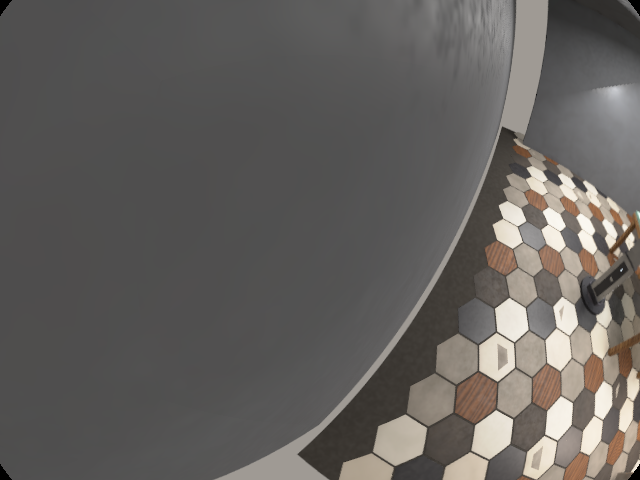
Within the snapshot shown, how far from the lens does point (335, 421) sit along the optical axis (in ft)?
4.44

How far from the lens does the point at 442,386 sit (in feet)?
4.44

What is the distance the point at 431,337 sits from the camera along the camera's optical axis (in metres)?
1.61

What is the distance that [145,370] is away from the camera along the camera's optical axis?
80 mm

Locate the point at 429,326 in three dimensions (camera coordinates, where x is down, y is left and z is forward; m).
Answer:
(0.698, -0.884, 1.672)

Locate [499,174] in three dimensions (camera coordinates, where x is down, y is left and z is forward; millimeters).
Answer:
(-937, -2567, 2595)

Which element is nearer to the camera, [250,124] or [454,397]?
[250,124]

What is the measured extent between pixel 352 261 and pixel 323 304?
0.152 ft

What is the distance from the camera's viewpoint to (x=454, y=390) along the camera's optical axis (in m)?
1.31

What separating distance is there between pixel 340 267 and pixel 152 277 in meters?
0.15

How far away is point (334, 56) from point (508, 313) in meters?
2.33

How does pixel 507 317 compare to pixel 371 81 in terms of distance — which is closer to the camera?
pixel 371 81

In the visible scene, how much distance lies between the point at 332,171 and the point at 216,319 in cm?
9.9

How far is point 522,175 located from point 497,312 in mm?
2376

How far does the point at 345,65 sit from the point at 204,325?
144 mm

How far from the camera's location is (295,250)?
13.3cm

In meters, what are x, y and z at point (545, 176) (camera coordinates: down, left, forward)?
(-1.017, -3.611, 2.436)

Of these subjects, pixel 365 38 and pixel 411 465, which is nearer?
pixel 365 38

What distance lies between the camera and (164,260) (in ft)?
0.24

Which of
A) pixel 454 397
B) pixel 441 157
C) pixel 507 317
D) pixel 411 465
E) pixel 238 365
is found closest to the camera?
pixel 238 365

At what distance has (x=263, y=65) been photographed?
65 mm

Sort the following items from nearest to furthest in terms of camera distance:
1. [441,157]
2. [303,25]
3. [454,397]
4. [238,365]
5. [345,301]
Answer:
[303,25]
[238,365]
[345,301]
[441,157]
[454,397]

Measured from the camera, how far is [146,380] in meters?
0.08
